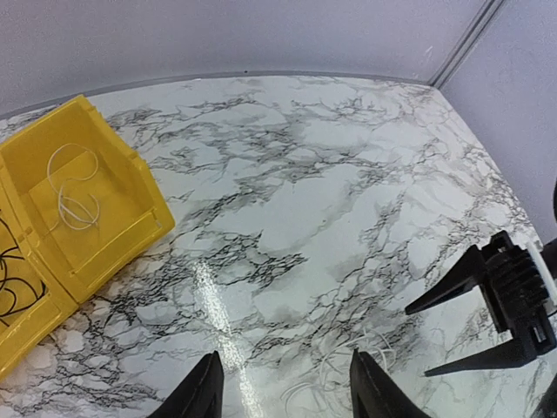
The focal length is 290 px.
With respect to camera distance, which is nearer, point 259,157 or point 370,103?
point 259,157

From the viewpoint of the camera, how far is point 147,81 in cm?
39.8

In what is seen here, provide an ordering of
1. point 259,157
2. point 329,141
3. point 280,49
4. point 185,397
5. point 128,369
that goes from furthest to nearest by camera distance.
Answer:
point 280,49
point 329,141
point 259,157
point 128,369
point 185,397

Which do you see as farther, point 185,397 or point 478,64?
point 478,64

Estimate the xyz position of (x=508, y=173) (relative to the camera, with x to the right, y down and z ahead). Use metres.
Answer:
(0.535, -0.098, 0.554)

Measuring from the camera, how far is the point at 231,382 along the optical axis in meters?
0.23

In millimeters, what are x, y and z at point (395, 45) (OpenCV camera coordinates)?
(244, -369, 537)

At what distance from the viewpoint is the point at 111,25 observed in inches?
11.97

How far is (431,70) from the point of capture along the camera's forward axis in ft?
2.11

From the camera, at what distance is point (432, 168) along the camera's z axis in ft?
1.52

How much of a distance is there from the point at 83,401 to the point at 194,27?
488 mm

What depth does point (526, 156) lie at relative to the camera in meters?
0.51

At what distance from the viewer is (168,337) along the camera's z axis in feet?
0.79

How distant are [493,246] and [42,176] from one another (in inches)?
18.06

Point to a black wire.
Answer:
[13, 282]

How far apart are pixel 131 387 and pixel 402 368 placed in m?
0.28

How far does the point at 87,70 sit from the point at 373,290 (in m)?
0.51

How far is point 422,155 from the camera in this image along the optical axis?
0.47m
